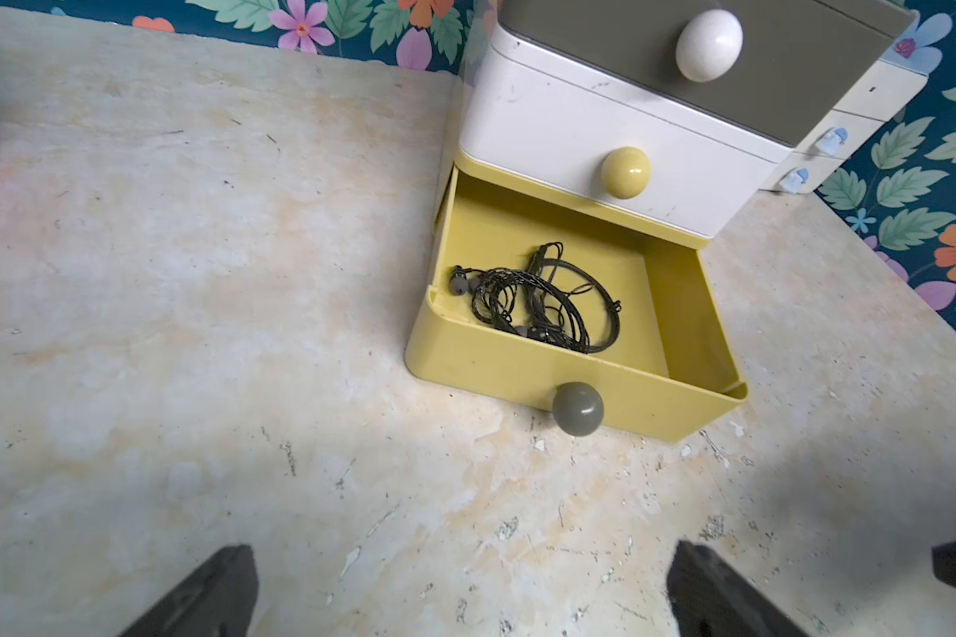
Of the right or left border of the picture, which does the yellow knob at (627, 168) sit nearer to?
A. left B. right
B
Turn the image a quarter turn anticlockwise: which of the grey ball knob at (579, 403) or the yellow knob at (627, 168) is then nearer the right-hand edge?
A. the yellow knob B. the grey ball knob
B
